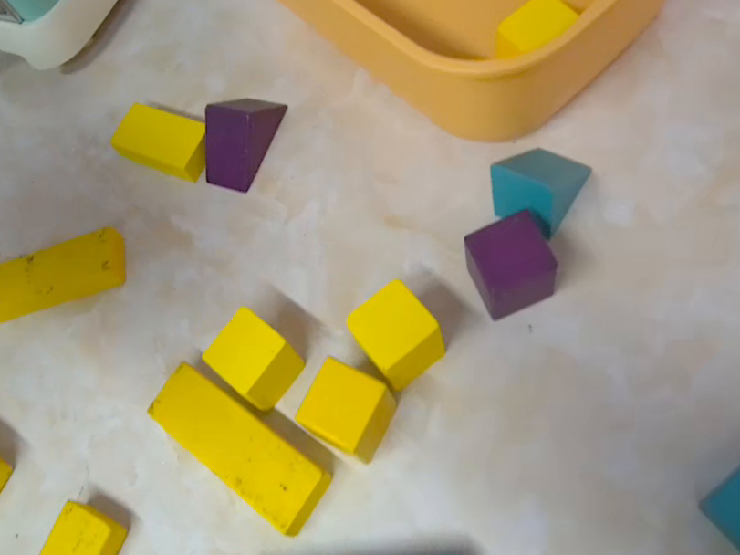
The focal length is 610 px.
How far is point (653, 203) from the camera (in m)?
0.281
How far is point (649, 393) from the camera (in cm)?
25.2
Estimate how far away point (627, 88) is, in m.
0.306
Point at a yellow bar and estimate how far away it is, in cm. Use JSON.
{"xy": [237, 446], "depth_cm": 27.6}
